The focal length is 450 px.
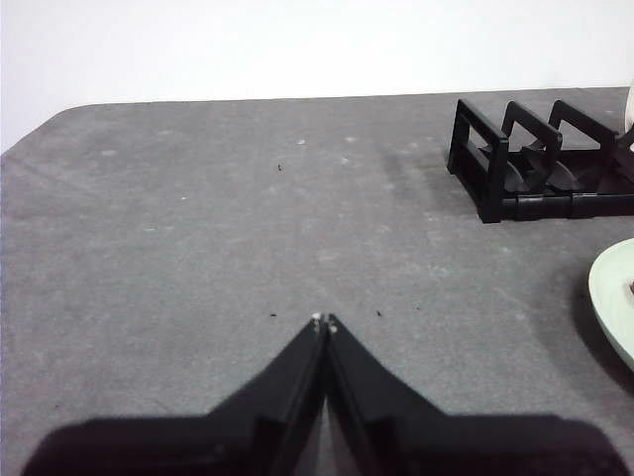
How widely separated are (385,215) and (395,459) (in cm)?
37.9

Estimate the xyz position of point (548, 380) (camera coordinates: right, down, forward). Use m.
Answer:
(0.131, 0.083, 0.264)

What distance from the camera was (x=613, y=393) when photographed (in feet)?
0.839

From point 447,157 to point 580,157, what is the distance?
14.4 cm

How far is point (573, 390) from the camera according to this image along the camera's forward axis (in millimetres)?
258

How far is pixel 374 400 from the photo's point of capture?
8.3 centimetres

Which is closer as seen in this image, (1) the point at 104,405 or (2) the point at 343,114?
(1) the point at 104,405

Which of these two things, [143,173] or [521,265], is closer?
[521,265]

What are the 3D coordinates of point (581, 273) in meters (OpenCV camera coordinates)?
(0.199, 0.027, 0.349)

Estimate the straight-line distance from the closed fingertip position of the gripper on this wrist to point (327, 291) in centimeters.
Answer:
20.4

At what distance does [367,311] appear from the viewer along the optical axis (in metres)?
0.317

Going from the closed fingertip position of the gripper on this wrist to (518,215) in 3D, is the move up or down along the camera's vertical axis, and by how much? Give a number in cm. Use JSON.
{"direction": "up", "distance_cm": 4.8}

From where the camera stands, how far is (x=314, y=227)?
1.349 feet

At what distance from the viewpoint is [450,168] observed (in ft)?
1.658

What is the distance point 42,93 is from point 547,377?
0.800 meters

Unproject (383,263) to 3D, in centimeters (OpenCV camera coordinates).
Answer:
(4.8, 2.0, 36.4)

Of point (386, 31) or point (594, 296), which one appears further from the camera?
point (386, 31)

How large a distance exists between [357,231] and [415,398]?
12.70 inches

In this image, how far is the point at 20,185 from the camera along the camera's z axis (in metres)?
0.491

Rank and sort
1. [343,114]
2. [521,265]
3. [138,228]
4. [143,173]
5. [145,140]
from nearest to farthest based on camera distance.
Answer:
[521,265], [138,228], [143,173], [145,140], [343,114]

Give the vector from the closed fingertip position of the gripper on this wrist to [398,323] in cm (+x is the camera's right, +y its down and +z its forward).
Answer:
(5.1, 3.1, 17.4)

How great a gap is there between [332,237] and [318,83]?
1.465 feet

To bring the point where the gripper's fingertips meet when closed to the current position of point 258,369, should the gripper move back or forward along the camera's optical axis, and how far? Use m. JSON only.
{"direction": "forward", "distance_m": 0.141}

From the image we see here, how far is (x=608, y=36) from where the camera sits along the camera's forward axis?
760 mm

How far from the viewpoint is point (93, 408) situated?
253 mm

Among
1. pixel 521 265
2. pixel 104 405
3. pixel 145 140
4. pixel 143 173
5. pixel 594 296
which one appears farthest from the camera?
pixel 145 140

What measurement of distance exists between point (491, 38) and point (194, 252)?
25.08 inches
